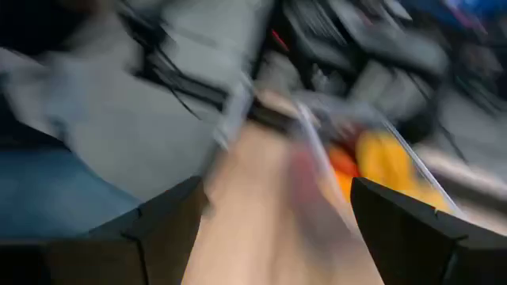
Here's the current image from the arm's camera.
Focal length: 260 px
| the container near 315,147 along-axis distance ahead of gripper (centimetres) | 23 |
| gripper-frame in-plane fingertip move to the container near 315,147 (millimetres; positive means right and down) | 73, 72 |
